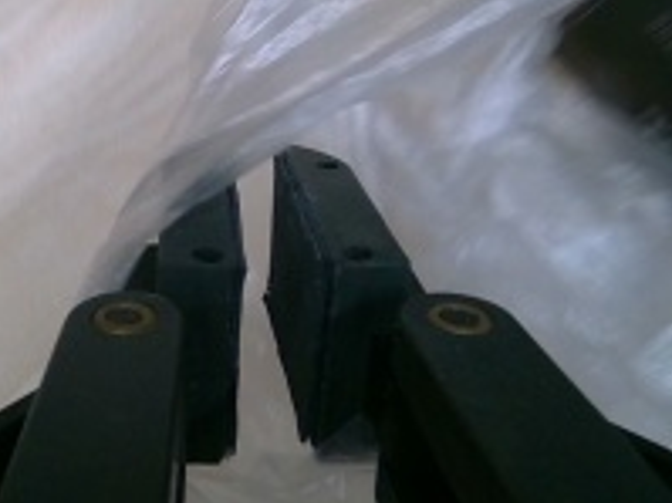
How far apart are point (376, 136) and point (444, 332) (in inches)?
3.44

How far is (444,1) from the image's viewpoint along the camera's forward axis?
160mm

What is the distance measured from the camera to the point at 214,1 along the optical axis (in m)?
0.158

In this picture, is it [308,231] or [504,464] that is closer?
[504,464]

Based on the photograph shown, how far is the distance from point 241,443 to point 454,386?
94mm

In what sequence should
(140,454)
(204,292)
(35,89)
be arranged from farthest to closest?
1. (35,89)
2. (204,292)
3. (140,454)

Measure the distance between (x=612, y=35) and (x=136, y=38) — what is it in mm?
95

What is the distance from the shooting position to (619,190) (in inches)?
6.18

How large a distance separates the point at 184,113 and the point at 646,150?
92mm

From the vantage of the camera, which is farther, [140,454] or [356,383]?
[356,383]

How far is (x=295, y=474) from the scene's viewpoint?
157 mm

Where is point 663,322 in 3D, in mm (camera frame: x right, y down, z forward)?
(61, 13, 154)

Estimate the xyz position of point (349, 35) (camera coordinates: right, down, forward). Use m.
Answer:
(0.003, -0.047, 0.159)

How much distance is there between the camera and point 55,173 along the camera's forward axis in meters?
0.152

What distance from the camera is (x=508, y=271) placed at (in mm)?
157

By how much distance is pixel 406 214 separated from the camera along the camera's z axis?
0.158m

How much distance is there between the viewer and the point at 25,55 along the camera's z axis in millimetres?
152

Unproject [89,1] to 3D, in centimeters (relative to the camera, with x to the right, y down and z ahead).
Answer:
(-5.5, -5.6, 15.4)

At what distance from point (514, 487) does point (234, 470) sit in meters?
0.106

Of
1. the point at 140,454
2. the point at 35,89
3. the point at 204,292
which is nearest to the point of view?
the point at 140,454

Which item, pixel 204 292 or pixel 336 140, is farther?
pixel 336 140

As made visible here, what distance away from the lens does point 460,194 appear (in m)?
0.159

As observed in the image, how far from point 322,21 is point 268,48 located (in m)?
0.013
